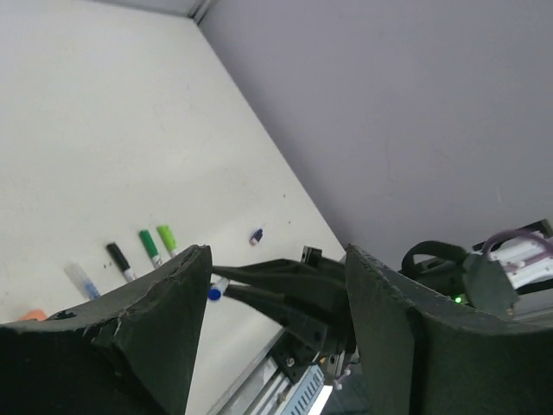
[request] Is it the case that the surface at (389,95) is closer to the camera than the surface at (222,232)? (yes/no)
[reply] No.
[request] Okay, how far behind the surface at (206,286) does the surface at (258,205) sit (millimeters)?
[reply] About 548 mm.
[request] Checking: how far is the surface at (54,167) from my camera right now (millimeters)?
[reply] About 446 mm.
